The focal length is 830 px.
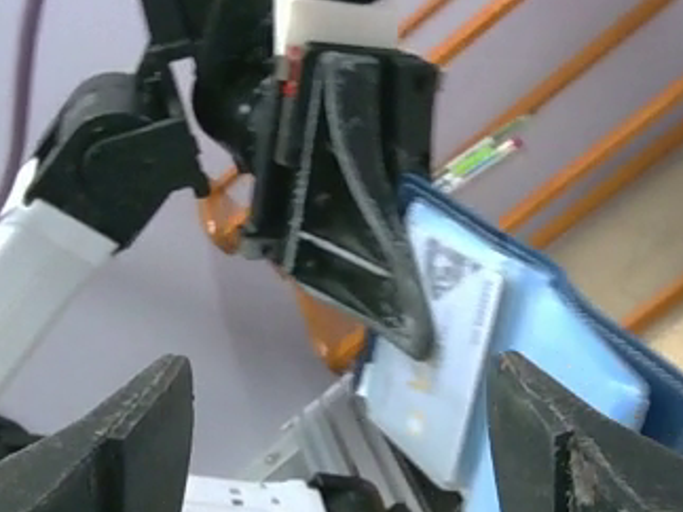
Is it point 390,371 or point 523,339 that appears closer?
point 523,339

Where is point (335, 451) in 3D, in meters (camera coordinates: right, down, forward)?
(-0.006, 0.204, 0.860)

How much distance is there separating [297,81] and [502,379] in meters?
0.219

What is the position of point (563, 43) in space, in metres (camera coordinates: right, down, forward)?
(0.209, -0.199, 0.783)

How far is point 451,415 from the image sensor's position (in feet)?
1.005

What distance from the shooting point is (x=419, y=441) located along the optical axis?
0.323 meters

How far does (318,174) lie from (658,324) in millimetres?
469

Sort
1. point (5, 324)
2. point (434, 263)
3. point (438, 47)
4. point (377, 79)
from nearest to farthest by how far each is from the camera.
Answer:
point (434, 263), point (377, 79), point (5, 324), point (438, 47)

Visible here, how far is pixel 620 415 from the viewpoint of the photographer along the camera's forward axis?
0.715 ft

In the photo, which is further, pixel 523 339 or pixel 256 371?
pixel 256 371

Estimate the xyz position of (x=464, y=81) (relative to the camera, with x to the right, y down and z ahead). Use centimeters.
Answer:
(11.4, -16.2, 77.7)

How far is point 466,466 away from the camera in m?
0.304

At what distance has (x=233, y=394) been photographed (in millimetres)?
888

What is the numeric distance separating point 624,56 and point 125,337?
1.801 ft

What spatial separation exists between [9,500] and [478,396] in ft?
0.753

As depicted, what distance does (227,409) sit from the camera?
89.6 centimetres

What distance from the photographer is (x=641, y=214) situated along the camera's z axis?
80.1cm

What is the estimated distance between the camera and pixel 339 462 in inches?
33.30

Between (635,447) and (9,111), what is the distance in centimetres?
68.0

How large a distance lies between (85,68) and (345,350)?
1.044 ft

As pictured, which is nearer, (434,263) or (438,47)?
(434,263)

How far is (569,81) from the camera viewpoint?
30.17 inches

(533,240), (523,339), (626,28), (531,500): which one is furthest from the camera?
(533,240)
